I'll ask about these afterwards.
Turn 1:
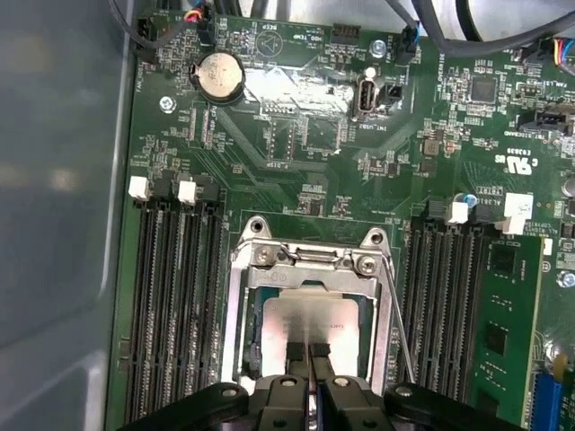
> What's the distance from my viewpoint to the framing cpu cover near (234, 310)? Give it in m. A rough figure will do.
Its depth is about 0.16 m.
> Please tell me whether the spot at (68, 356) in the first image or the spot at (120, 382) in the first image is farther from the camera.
Probably the spot at (120, 382) in the first image.
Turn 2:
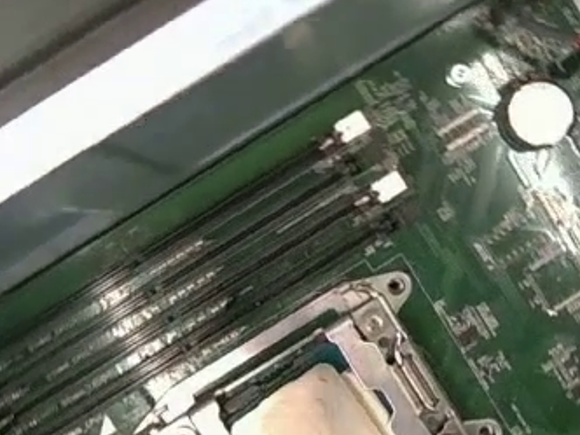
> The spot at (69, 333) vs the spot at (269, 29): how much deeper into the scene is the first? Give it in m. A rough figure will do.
About 0.15 m.
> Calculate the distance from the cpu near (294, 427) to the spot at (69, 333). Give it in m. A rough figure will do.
roughly 0.08 m
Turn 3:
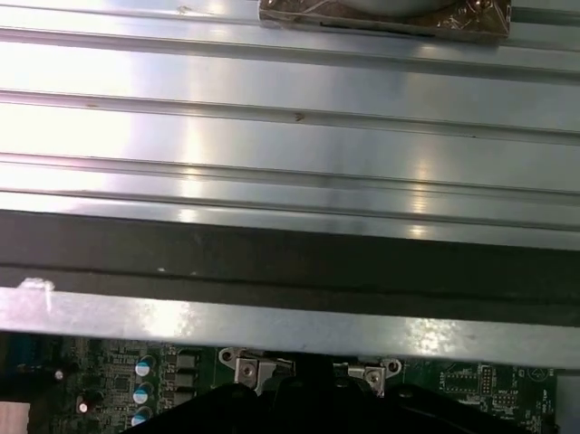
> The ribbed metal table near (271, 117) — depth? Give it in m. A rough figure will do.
Maybe 0.23 m.
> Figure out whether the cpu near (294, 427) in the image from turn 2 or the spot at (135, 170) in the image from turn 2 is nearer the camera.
The spot at (135, 170) in the image from turn 2 sits closer.
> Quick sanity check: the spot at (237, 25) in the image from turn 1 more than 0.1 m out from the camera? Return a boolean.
True
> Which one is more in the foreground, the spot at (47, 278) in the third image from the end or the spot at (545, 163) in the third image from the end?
That would be the spot at (47, 278) in the third image from the end.
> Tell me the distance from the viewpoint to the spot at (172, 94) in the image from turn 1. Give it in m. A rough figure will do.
I'd say 0.16 m.
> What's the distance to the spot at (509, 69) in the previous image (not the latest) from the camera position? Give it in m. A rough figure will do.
Somewhere near 0.22 m.
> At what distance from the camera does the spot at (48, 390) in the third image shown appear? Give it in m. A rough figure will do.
The depth is 0.19 m.
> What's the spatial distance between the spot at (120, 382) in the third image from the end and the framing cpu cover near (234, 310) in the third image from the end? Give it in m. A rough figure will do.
Estimated: 0.06 m.
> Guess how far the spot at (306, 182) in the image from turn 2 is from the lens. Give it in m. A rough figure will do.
Maybe 0.22 m.
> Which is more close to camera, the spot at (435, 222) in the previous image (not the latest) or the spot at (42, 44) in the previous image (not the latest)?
The spot at (42, 44) in the previous image (not the latest), by the look of it.
